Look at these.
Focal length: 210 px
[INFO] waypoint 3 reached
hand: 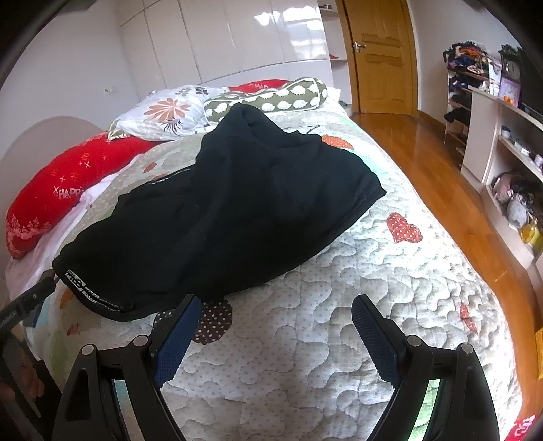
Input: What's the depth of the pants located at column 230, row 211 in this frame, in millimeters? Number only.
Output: 173
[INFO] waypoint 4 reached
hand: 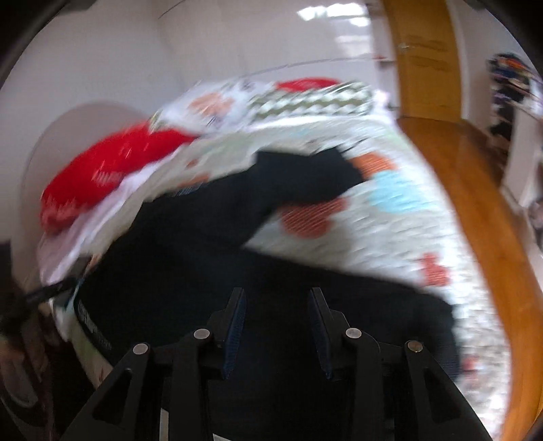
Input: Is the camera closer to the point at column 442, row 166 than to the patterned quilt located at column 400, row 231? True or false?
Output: false
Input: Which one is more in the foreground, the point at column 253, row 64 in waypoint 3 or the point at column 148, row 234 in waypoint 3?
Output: point at column 148, row 234 in waypoint 3
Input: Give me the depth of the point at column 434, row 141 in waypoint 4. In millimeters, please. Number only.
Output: 1387
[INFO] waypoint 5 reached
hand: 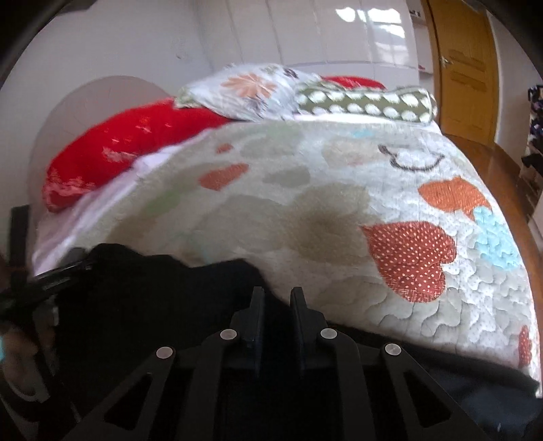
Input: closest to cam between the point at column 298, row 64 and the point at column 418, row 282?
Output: point at column 418, row 282
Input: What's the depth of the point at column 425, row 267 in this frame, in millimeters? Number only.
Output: 137
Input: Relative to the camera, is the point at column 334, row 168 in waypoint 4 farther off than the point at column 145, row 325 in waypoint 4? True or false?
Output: true
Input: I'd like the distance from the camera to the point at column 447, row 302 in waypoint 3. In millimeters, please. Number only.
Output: 121
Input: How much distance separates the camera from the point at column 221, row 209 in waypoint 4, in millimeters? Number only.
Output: 283
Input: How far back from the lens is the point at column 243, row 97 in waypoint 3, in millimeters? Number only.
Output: 582
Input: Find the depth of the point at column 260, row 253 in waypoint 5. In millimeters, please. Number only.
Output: 194
